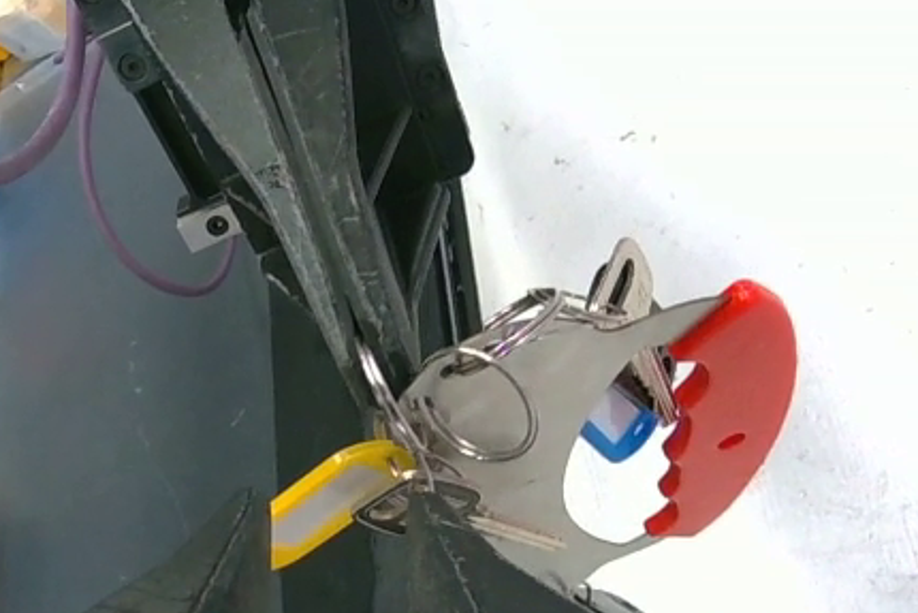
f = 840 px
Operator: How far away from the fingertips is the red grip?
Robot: 8.5 cm.
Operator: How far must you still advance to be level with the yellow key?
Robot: 0.8 cm.
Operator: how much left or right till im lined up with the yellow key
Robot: Left 0.4 cm.
